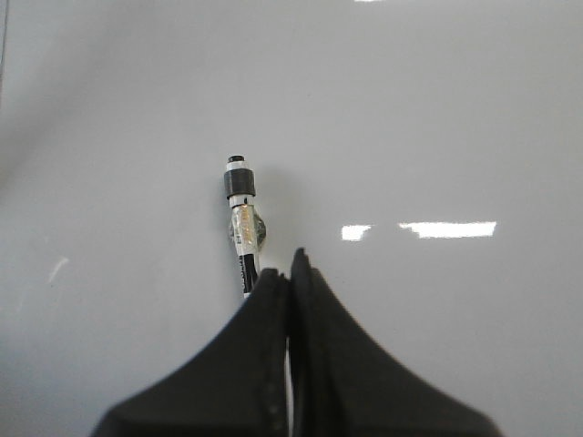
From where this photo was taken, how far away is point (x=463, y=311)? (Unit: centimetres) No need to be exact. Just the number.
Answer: 35
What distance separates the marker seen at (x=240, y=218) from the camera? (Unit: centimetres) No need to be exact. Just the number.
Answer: 36
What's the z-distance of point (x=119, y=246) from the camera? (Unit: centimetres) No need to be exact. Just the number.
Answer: 38
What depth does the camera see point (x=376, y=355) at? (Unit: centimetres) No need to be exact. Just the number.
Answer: 8
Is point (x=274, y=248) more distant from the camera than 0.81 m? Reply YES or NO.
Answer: NO
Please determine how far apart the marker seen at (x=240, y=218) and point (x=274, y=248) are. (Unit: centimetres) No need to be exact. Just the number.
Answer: 4
